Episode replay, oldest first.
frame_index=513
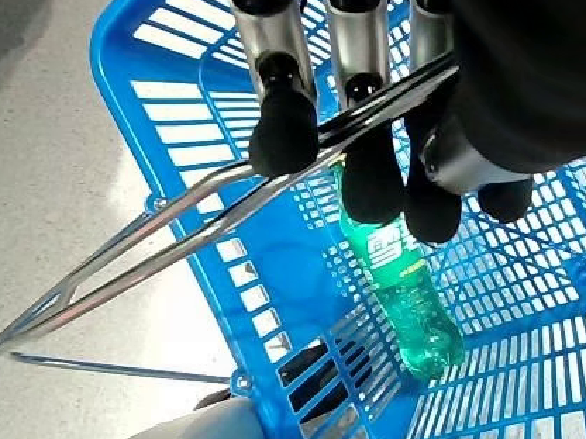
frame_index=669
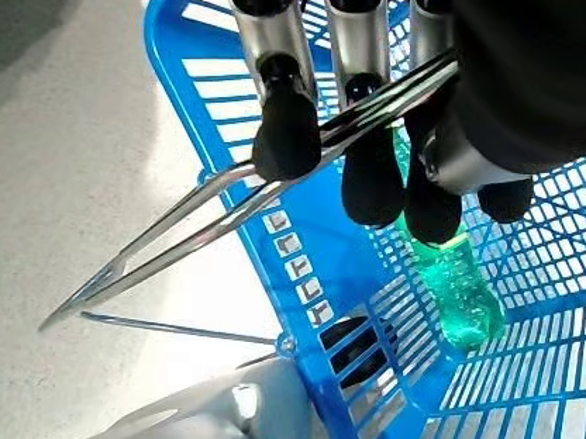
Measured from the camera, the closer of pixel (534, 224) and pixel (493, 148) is pixel (493, 148).
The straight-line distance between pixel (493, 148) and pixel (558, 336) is 0.361m.
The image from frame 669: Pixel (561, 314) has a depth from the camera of 0.381m.
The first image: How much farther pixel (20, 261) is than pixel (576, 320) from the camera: 0.346m.
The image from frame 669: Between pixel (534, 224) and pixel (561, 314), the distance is 0.088m.
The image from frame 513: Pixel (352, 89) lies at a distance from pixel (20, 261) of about 0.715m.
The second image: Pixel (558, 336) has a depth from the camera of 0.357m.
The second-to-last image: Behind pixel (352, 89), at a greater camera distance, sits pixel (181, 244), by 0.047m.
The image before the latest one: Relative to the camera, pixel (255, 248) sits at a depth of 0.364m.
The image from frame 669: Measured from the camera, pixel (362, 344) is 0.362m away.
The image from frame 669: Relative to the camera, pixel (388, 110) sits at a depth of 0.114m.
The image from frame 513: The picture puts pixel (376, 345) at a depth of 0.416m.
